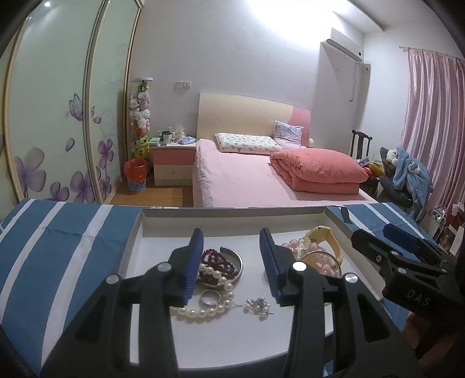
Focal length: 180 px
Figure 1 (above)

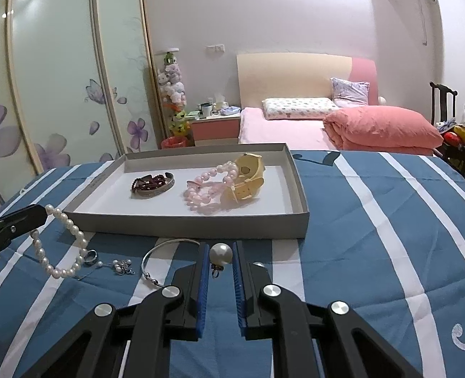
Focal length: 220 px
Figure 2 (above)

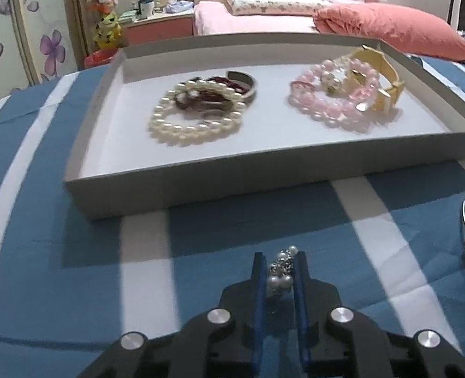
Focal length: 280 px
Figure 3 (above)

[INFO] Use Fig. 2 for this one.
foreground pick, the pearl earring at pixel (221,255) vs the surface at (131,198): pearl earring at pixel (221,255)
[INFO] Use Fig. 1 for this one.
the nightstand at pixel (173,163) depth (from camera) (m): 1.79
